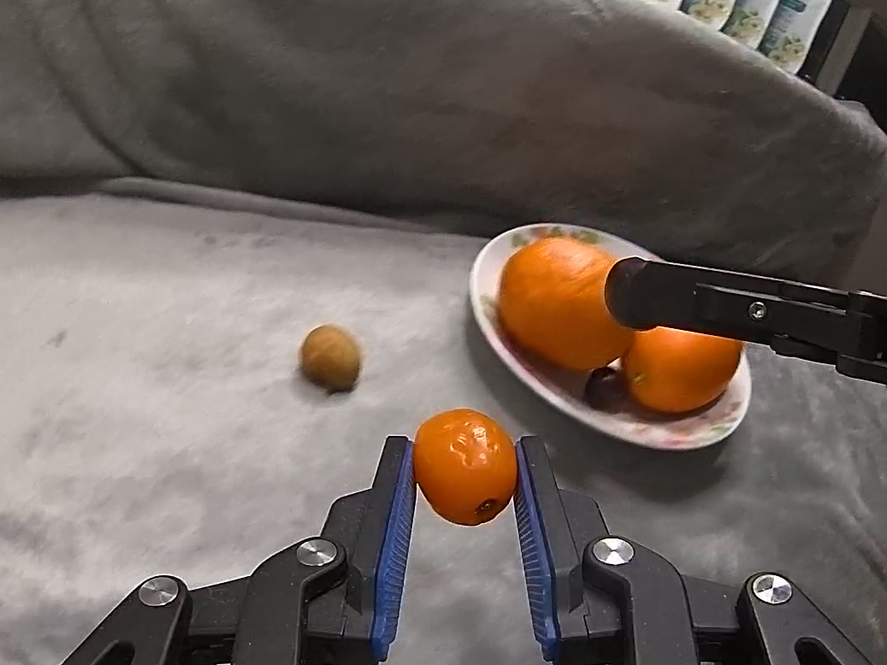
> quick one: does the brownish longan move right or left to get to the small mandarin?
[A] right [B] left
A
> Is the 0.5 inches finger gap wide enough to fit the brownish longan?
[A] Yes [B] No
B
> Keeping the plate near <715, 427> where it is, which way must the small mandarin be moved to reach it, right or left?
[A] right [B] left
A
